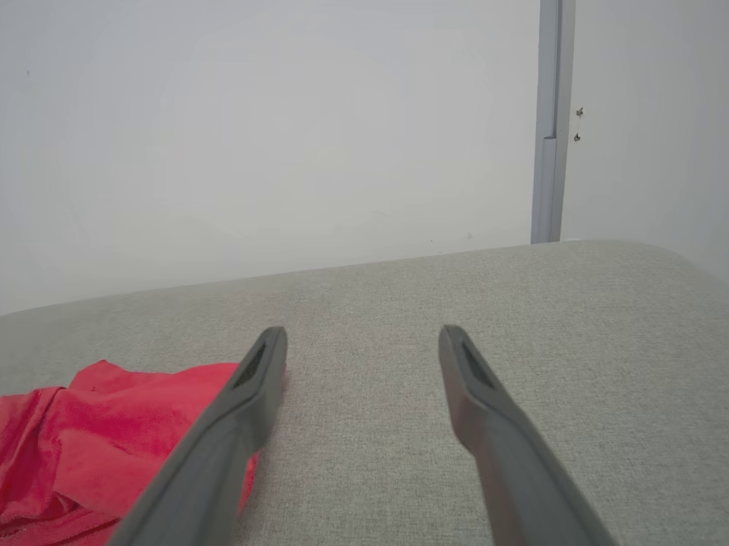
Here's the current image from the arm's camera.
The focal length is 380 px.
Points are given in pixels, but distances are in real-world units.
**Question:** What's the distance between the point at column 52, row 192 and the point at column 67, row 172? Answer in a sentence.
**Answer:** The distance of the point at column 52, row 192 from the point at column 67, row 172 is about 6 centimetres.

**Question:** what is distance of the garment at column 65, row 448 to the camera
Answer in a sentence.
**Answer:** Measured from the camera, the garment at column 65, row 448 is 21 centimetres away.

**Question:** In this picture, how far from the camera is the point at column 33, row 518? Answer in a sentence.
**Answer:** Seen from the camera, the point at column 33, row 518 lies at a depth of 21 centimetres.

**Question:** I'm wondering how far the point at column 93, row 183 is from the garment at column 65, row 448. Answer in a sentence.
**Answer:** The Euclidean distance from the garment at column 65, row 448 to the point at column 93, row 183 measures 61 centimetres.

